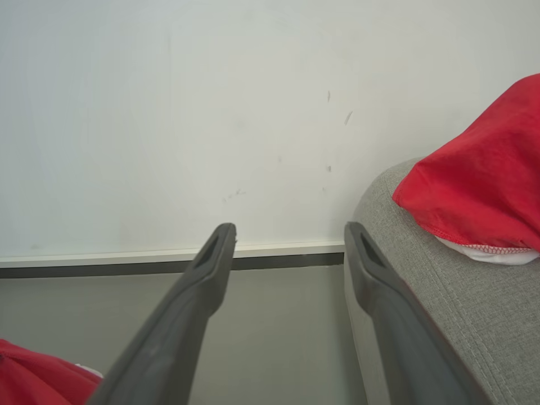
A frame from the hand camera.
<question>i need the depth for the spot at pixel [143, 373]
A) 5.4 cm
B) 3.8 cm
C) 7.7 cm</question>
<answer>A</answer>
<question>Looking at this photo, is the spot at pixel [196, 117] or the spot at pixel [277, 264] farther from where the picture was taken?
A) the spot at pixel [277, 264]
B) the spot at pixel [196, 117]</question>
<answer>A</answer>
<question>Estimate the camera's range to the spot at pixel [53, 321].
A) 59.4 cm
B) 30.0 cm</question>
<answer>A</answer>
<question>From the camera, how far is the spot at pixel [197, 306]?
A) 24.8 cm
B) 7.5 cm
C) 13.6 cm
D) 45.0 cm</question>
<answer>B</answer>
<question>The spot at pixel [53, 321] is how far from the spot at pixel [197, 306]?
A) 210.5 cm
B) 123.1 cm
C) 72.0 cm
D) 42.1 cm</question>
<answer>C</answer>
